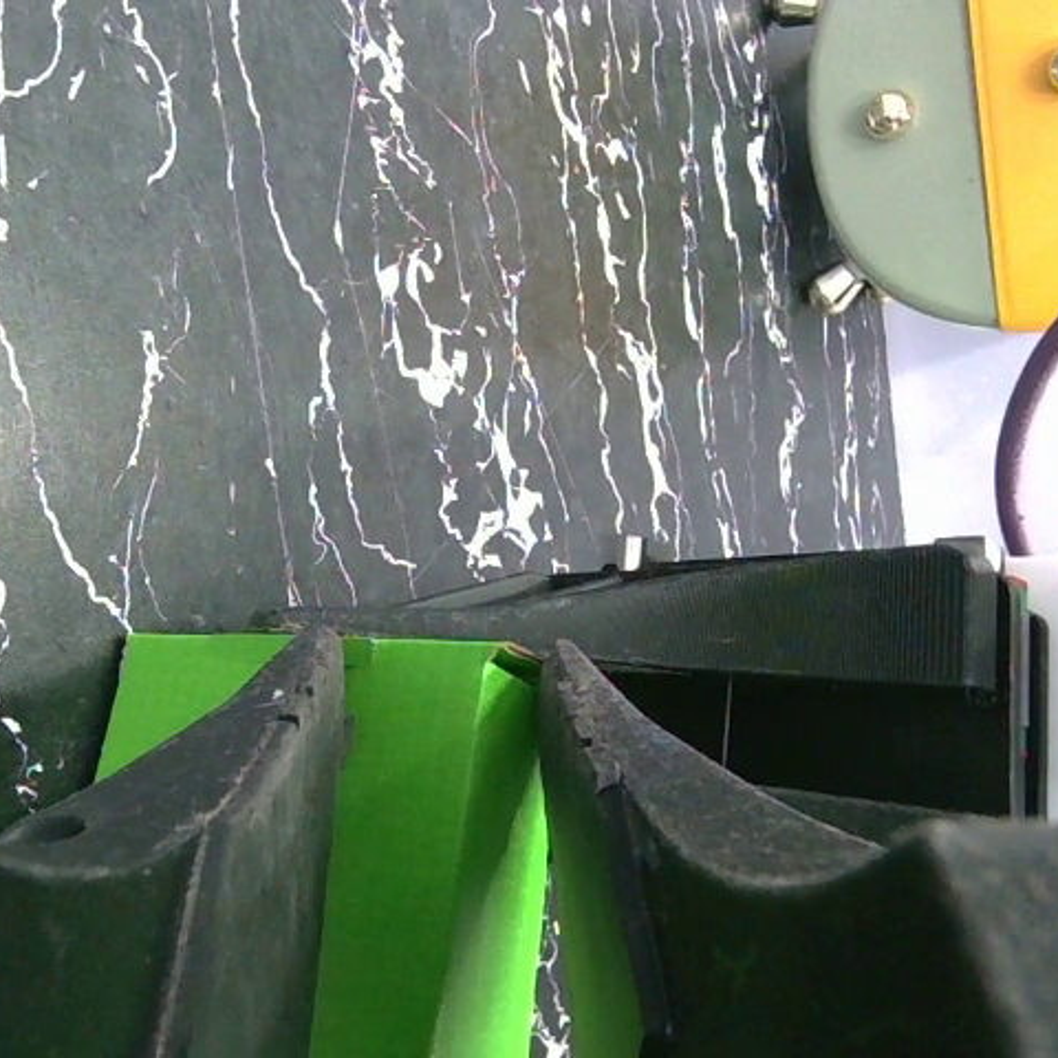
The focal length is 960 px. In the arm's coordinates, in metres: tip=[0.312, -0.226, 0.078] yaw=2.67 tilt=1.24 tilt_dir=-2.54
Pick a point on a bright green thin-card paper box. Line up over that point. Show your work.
Bright green thin-card paper box: pixel (439, 827)
Spot straight below the gripper: (171, 647)
Error right in the picture ≈ -0.008 m (measured parallel to the ground, though from here the point appears right of the landing spot)
Error up in the picture ≈ -0.024 m
Picture right, in the arm's axes = (cos(yaw), sin(yaw)) = (cos(2.67), sin(2.67)) = (-0.891, 0.454)
Picture up, in the arm's axes = (-sin(yaw), cos(yaw)) = (-0.454, -0.891)
Move = error right × picture right + error up × picture up = -0.008 × (-0.891, 0.454) + (-0.024) × (-0.454, -0.891) = (0.018, 0.018) m
Target = tip + move = (0.312, -0.226) + (0.018, 0.018) = (0.330, -0.208) m
Distance to move = √(0.018² + 0.018²) = 0.025 m
Lined up to begin with (within 0.02 m)? 0.025 ≥ 0.02, so no
